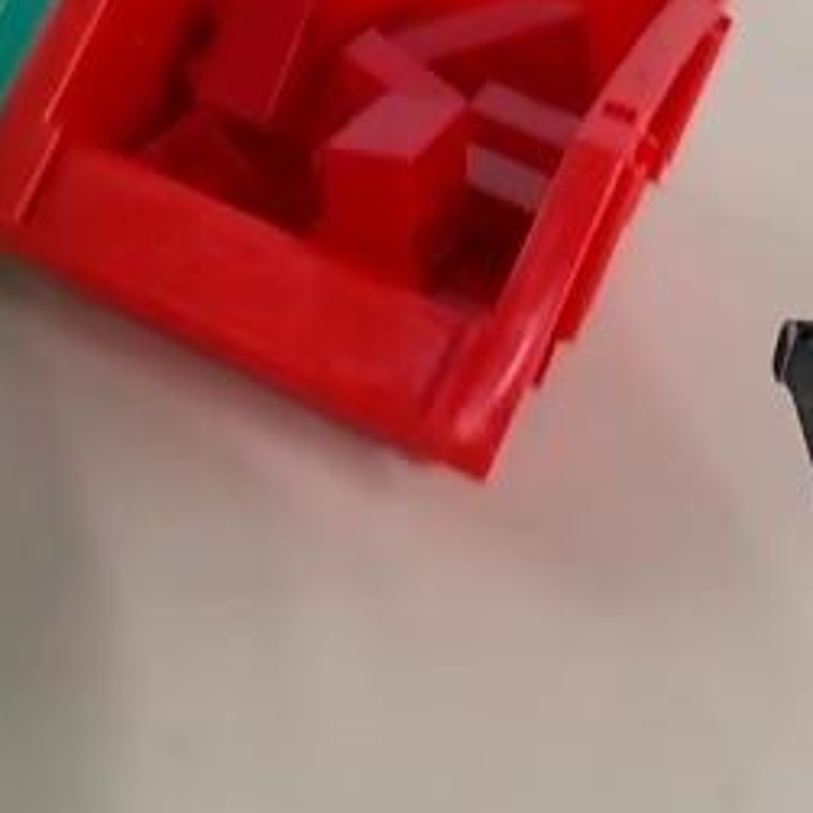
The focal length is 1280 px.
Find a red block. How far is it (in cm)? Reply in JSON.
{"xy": [387, 166], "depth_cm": 25.8}
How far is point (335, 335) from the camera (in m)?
0.252
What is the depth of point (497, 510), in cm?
25.5
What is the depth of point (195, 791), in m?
0.196
